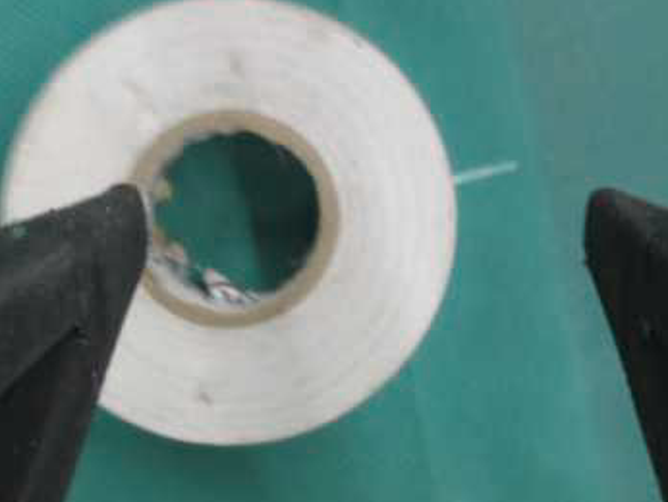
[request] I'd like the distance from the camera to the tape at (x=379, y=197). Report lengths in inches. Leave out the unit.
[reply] 8.2
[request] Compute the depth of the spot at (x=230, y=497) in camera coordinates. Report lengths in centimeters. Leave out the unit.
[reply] 23.2
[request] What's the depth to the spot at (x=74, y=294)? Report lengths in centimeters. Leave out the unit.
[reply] 12.7
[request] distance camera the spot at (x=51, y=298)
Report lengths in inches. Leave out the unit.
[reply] 4.7
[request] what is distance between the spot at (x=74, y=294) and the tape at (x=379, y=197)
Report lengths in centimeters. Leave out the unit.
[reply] 8.8
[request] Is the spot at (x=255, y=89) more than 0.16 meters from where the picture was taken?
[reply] Yes
